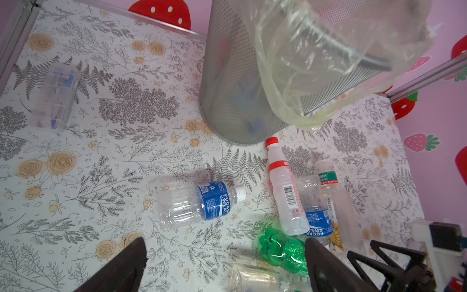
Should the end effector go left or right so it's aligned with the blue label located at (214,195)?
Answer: left
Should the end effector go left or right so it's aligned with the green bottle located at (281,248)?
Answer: right
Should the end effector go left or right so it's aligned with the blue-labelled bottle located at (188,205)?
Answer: left
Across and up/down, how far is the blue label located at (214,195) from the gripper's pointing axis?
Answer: left by 1.9 cm, down by 10.4 cm
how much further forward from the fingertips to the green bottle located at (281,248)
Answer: 13.6 cm
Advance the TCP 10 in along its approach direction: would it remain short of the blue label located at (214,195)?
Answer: no
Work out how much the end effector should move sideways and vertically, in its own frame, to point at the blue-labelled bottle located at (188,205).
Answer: left by 7.4 cm, down by 14.8 cm
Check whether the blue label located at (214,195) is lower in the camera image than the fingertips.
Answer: no
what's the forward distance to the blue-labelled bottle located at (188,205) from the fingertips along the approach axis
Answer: 19.2 cm
